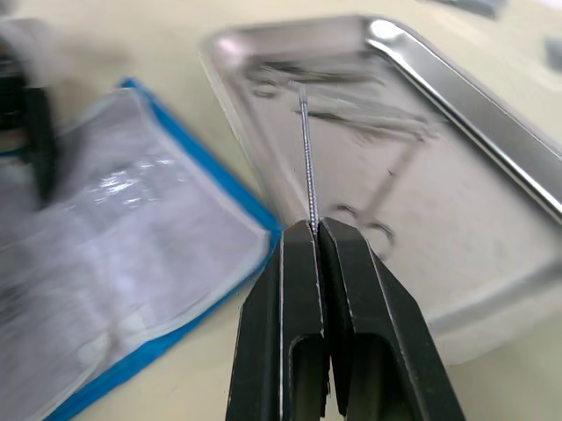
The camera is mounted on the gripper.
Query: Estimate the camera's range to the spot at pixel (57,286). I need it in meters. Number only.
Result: 0.162
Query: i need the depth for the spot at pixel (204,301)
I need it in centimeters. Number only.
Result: 16.3
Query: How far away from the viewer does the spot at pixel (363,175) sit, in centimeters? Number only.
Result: 23.9
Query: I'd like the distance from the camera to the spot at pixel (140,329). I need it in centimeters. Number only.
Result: 15.4
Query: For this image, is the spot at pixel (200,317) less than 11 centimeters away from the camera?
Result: No.
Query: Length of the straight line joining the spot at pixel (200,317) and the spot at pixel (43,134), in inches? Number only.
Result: 5.5
